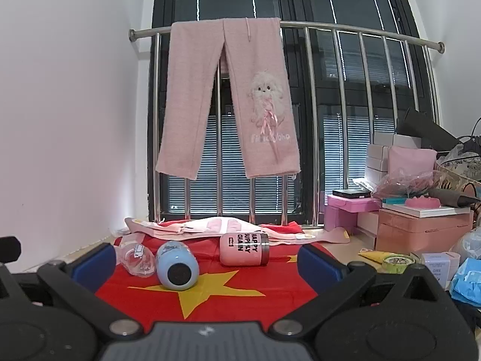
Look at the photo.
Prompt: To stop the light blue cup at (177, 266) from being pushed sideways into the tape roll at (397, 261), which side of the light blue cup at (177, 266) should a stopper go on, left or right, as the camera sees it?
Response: right

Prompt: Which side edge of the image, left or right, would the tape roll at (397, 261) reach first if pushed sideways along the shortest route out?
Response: right

